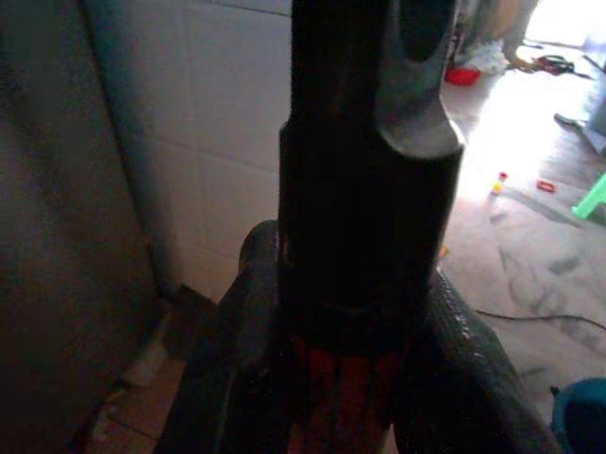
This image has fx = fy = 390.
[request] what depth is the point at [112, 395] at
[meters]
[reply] The point at [112, 395] sits about 0.842 meters away.
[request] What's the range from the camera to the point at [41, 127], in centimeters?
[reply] I'd say 49.4 centimeters.
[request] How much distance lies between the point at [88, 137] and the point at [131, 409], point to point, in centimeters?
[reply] It's about 58.4 centimeters.
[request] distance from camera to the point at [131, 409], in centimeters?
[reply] Estimated at 82.8 centimeters.
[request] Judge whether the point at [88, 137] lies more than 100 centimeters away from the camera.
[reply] No.
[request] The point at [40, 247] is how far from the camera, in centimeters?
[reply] Roughly 54.4 centimeters from the viewpoint.
